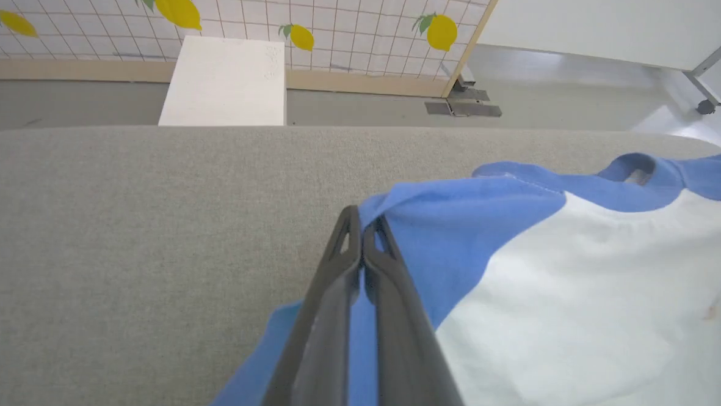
Pick the nearer of pixel x=231, y=211 and pixel x=216, y=283. Answer: pixel x=216, y=283
Compute the depth of pixel x=139, y=266 in camera coordinates. Report lengths in mm. Roughly is fine. Answer: about 202 millimeters
Estimate, in the real 3D scene, the distance from pixel x=79, y=333 to pixel x=281, y=263. Report lengths in mm. Roughly is fine. Answer: about 130 millimeters
How far is pixel x=163, y=77 away from pixel x=231, y=211 (mm)? Roughly is fine. Answer: about 725 millimeters
Which object has the greater depth, pixel x=127, y=324 or pixel x=163, y=77? Answer: pixel x=163, y=77
How much distance separates the camera from pixel x=281, y=263 (mm)? Roughly is fine. Answer: about 220 millimeters
